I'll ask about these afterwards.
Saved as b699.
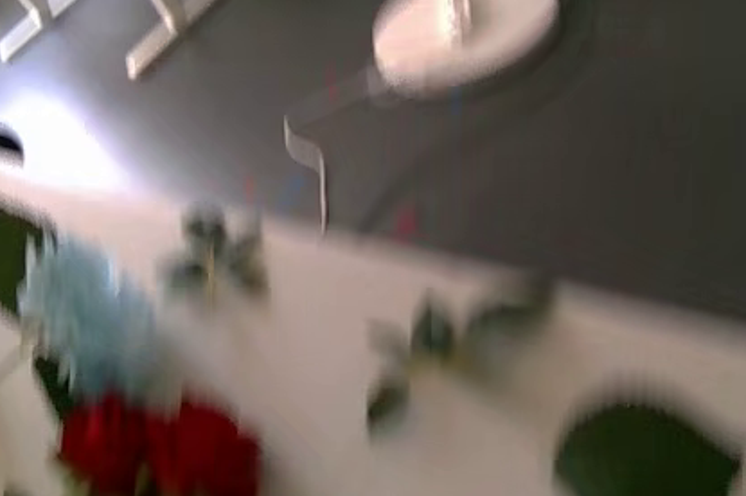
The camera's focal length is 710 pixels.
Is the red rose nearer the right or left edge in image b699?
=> left
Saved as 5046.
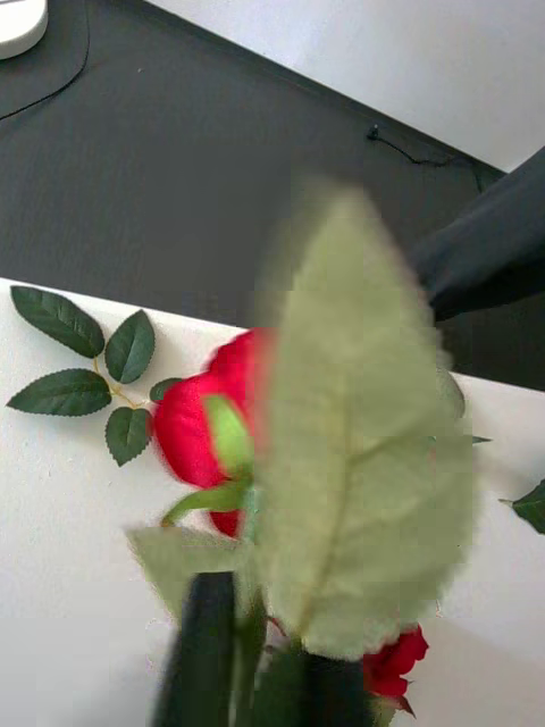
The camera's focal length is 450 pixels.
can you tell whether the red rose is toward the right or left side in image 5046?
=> right
